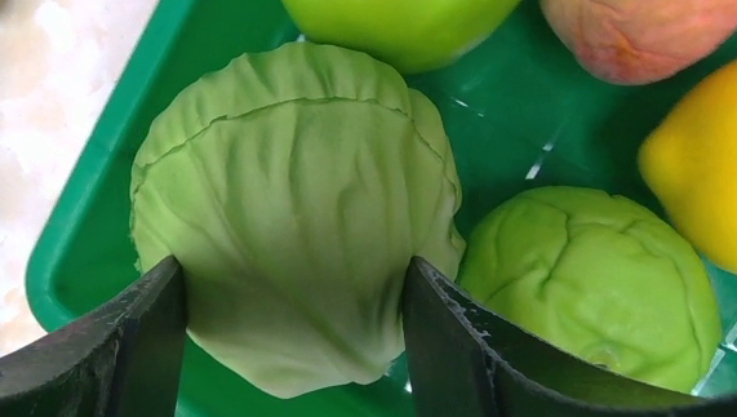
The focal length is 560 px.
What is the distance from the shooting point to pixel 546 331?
14.2 centimetres

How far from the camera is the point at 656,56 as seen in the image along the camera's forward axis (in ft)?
0.50

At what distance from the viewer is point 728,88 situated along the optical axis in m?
0.15

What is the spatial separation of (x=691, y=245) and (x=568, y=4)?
2.91 inches

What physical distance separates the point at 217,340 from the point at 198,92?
6.1cm

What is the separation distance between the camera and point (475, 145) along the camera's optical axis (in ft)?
0.67

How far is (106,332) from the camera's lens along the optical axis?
0.09 meters

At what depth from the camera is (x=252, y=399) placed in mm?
183

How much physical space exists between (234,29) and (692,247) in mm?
154

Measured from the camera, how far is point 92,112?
0.769 feet

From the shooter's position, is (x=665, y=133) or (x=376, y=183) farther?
(x=665, y=133)

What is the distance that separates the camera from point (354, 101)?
0.13 m

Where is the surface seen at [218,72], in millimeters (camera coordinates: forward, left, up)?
(136, 38, 34)

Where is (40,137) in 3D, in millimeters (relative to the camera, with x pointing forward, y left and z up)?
(239, 150, 32)

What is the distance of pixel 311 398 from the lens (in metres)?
0.20

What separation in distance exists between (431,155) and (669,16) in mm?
69

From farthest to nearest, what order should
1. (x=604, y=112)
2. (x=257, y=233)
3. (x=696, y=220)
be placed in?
(x=604, y=112) > (x=696, y=220) > (x=257, y=233)

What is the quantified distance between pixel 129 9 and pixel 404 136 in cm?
16.3

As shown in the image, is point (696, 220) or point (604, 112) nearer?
point (696, 220)

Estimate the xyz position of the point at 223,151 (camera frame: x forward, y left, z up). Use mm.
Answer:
(122, 32, 13)

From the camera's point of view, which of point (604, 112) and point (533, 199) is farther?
point (604, 112)

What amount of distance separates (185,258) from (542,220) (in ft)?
0.33

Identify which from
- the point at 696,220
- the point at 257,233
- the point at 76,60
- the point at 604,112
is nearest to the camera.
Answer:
the point at 257,233
